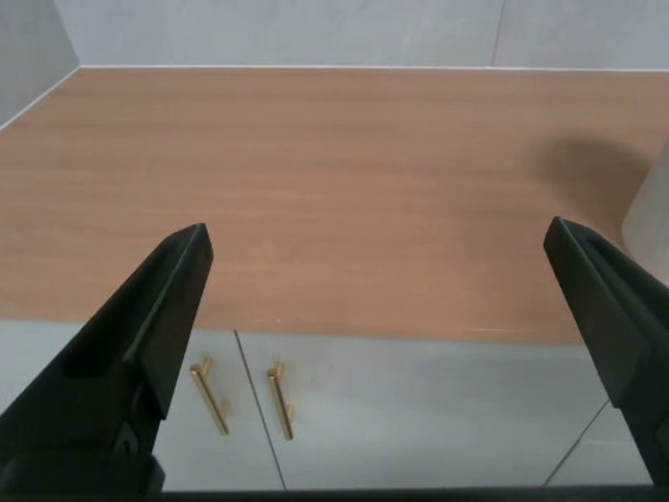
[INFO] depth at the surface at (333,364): 0.436 metres
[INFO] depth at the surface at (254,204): 0.514 metres
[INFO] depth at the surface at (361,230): 0.475 metres
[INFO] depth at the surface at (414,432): 0.546 metres
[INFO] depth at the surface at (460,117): 0.655 metres
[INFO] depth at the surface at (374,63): 0.797 metres
